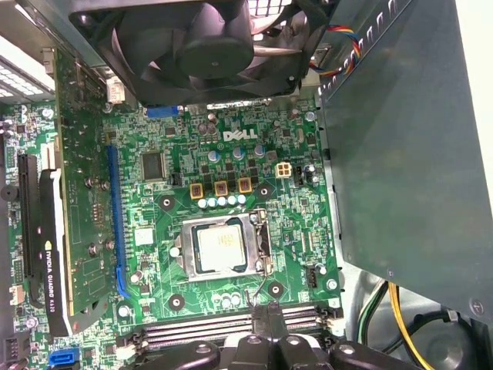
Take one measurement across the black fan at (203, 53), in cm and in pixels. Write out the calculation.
Actual size ~ 9.5 cm
Edge pixels: (98, 53), (313, 53)
Apparent size = 313 - 98 = 215 px
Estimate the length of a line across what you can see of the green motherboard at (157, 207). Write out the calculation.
Actual size ~ 24.2 cm
Edge pixels: (9, 214), (327, 200)
Apparent size = sqrt((327 - 9)**2 + (214 - 200)**2) = 318 px
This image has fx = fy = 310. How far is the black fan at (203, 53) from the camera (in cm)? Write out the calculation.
Distance = focal length * actual size / apparent size = 310 * 9.5 / 215 = 13.7 cm
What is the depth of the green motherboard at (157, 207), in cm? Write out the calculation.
Distance = focal length * actual size / apparent size = 310 * 24.2 / 318 = 23.6 cm
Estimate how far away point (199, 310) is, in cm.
22.8
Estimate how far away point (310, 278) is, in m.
0.23
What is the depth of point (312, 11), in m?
0.11
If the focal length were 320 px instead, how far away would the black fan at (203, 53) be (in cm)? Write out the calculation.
Distance = focal length * actual size / apparent size = 320 * 9.5 / 215 = 14.1 cm
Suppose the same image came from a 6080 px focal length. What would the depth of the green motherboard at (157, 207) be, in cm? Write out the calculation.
Distance = focal length * actual size / apparent size = 6080 * 24.2 / 318 = 462.7 cm
